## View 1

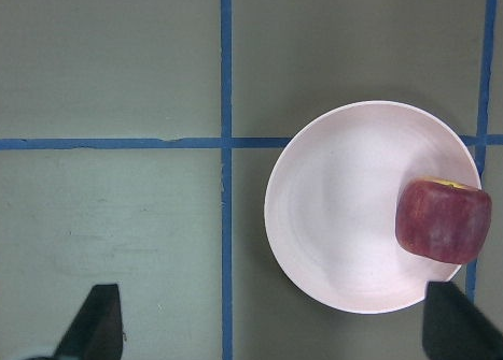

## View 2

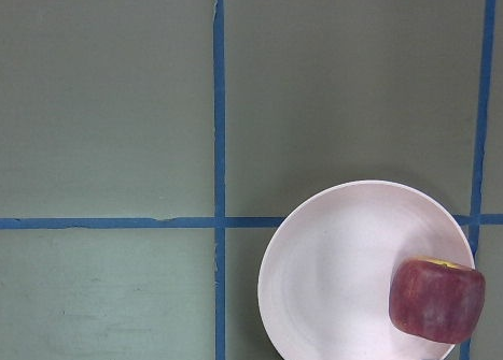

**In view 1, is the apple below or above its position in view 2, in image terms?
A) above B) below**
A)

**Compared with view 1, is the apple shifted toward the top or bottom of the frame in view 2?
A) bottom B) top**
A)

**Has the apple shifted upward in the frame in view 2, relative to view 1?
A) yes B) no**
B)

